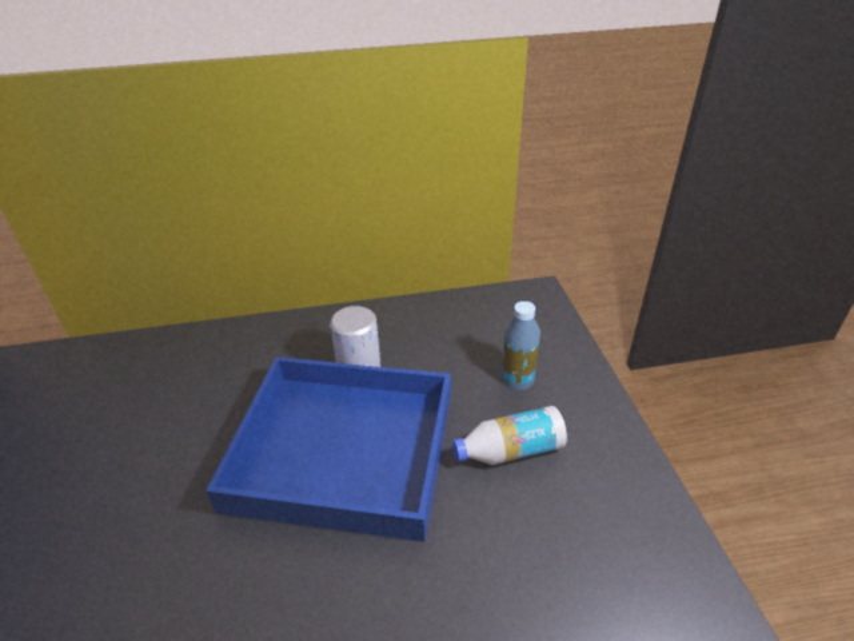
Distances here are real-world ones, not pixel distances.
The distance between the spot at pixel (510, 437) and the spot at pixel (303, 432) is 31.6 cm.
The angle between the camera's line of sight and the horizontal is 39°.
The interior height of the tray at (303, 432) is 4.4 cm.
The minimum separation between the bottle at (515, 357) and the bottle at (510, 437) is 8.1 cm.
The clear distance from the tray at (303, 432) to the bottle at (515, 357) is 9.3 cm.
